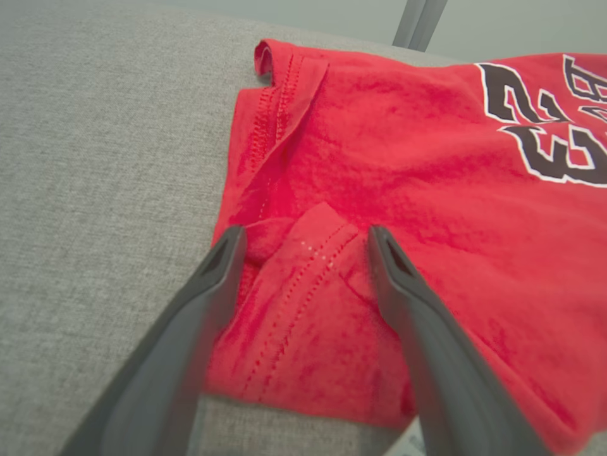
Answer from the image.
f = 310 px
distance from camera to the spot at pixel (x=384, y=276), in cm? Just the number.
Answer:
8.7
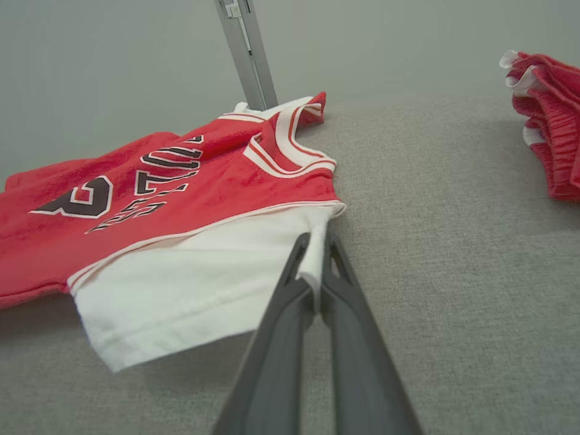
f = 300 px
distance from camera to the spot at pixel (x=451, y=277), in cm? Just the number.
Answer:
16.6
